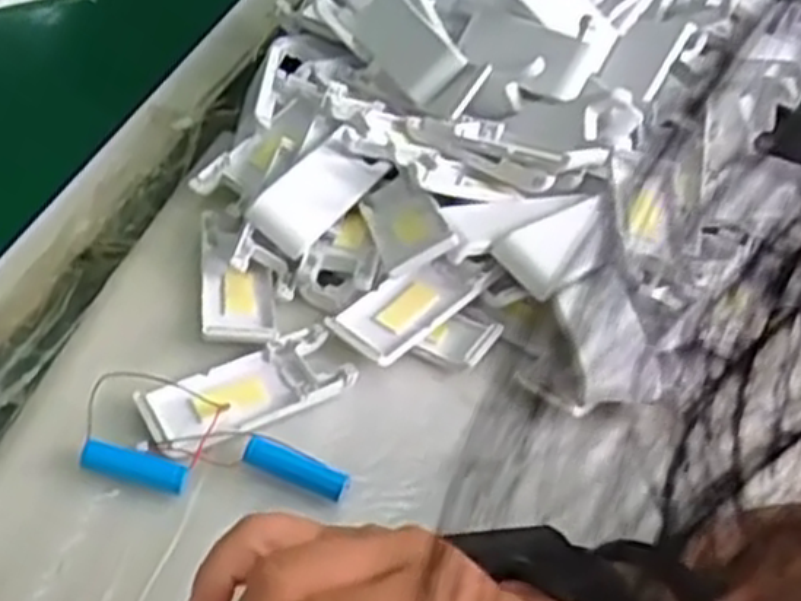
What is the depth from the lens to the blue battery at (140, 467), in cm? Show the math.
Edge pixels: (80, 452), (187, 479)
Physical span across the line of sight ≈ 5.2 cm
Span in the image = √((187 - 80)² + (479 - 452)²) = 110 px
Focal length ≈ 1040 px
Distance from the camera = focal length · physical span / span in the image = 1040 · 5.2 / 110 = 49.2 cm
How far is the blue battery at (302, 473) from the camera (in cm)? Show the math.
Edge pixels: (244, 446), (345, 491)
Physical span across the line of sight ≈ 5.1 cm
Span in the image = √((345 - 244)² + (491 - 446)²) = 111 px
Distance from the camera = focal length · physical span / span in the image = 1040 · 5.1 / 111 = 47.8 cm
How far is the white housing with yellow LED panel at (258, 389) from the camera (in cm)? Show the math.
Edge pixels: (151, 441), (351, 364)
Physical span across the line of sight ≈ 10.6 cm
Span in the image = √((351 - 151)² + (441 - 364)²) = 214 px
Distance from the camera = focal length · physical span / span in the image = 1040 · 10.6 / 214 = 51.5 cm
